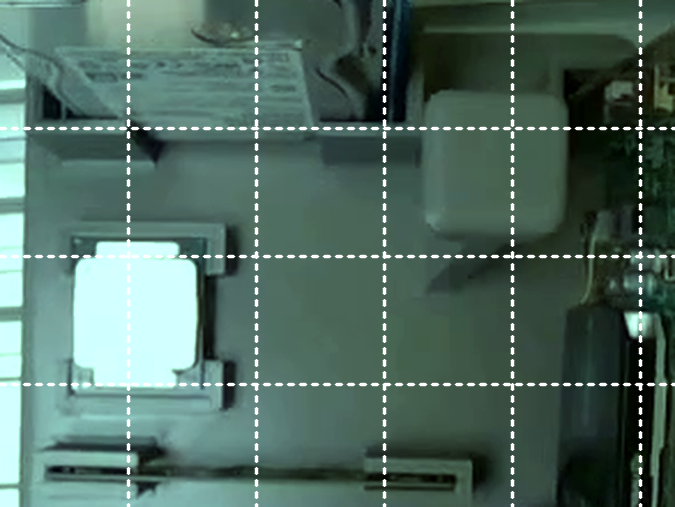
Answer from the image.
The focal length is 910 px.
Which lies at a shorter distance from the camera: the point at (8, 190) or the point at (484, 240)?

point at (484, 240)

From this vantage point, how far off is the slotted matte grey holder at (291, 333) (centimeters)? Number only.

32.0

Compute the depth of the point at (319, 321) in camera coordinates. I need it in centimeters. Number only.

32.1

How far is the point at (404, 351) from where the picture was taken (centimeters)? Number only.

31.8

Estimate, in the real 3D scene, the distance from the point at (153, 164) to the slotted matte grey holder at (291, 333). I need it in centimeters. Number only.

7.8

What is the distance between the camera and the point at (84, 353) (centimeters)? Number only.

30.8

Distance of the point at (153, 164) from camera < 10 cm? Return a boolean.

false

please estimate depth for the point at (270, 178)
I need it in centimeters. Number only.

32.8

